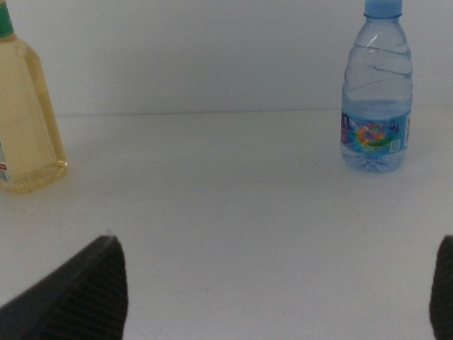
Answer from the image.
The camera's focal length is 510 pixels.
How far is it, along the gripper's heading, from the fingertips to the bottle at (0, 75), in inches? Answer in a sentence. Only counting the approach direction, the bottle at (0, 75) is forward of the fingertip plane by 13.2 in.
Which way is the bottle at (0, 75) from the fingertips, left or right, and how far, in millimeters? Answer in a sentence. Measured sideways from the fingers, the position of the bottle at (0, 75) is 228 mm to the left.
